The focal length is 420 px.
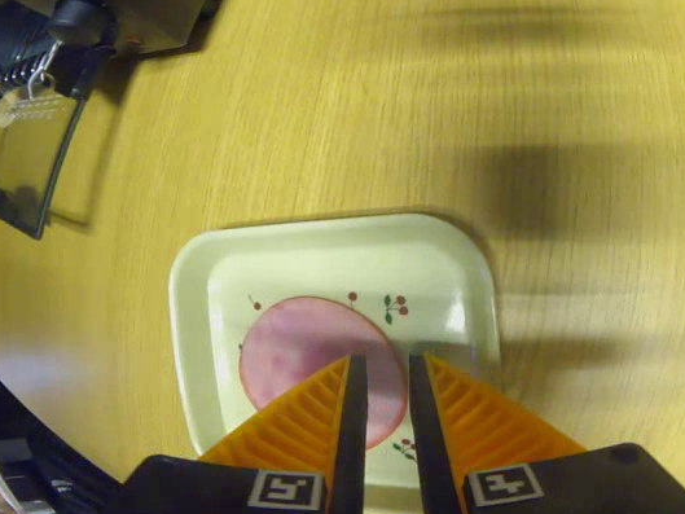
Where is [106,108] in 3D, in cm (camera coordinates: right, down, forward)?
(-18.4, -12.1, 27.0)

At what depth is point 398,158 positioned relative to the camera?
0.180 metres

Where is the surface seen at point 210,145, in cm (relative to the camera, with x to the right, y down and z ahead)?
(-7.6, -7.0, 22.5)

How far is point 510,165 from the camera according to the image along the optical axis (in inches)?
6.26

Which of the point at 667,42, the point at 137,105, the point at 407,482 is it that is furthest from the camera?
the point at 137,105

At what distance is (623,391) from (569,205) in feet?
0.311

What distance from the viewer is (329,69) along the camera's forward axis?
0.194 metres

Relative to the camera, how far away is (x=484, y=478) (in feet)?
0.235

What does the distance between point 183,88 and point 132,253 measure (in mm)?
125

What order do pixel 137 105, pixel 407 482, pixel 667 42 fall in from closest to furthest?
pixel 667 42
pixel 407 482
pixel 137 105

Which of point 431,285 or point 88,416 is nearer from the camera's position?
point 431,285

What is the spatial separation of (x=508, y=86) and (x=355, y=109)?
7.2 cm

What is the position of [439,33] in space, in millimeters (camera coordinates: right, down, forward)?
(44, -119, 168)

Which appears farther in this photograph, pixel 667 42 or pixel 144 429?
pixel 144 429

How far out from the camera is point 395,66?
0.178 m

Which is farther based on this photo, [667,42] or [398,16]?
[398,16]

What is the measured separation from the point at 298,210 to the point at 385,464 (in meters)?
0.146

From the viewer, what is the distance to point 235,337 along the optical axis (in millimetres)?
213

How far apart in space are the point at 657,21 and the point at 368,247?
0.587 ft

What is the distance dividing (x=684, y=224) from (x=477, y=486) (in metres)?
0.138

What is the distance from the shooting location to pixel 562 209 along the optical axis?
0.151 metres

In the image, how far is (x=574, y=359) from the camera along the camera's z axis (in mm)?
151

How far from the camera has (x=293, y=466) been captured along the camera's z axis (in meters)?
0.089
